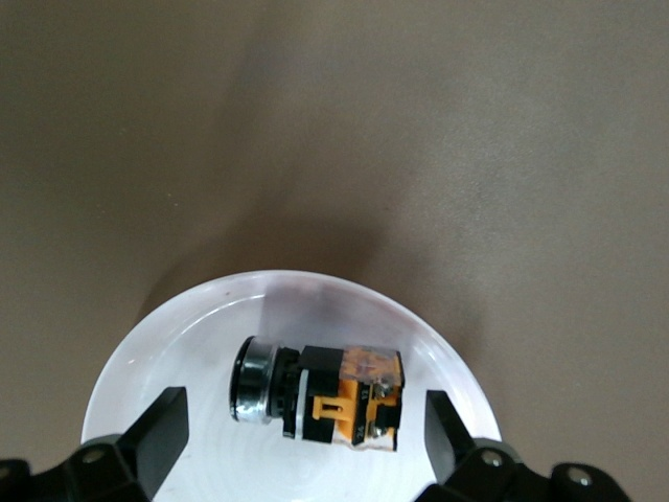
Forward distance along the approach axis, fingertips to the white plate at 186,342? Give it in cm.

2.2 cm

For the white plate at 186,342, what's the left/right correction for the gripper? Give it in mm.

57 mm left

